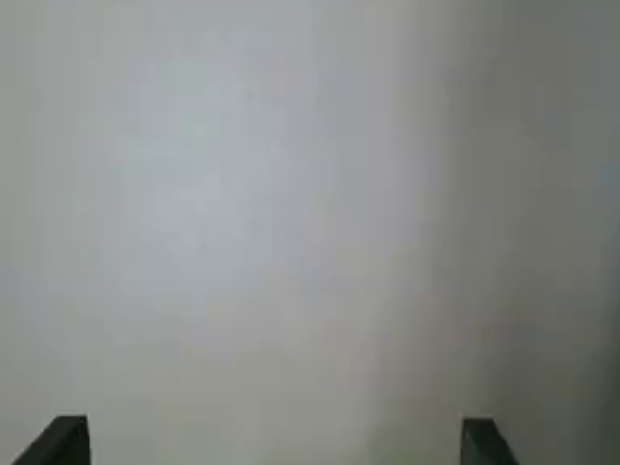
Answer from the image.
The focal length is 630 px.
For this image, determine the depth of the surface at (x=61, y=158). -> 0.606 m
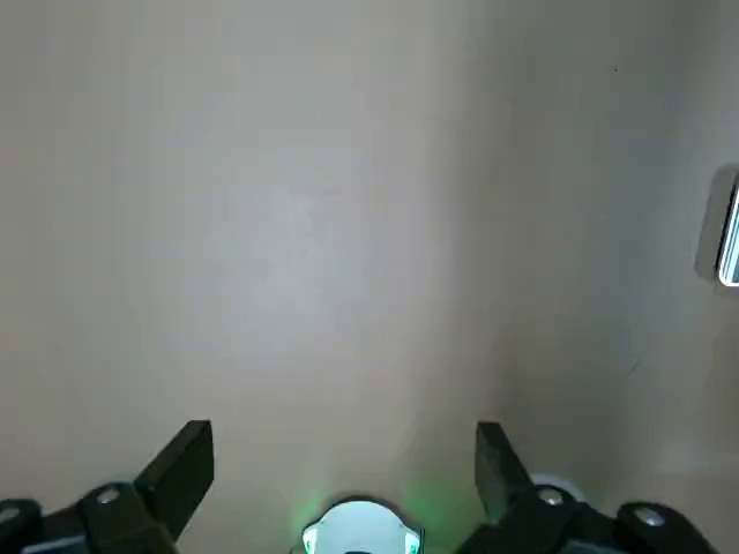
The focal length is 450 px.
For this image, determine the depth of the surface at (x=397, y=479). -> 0.699 m
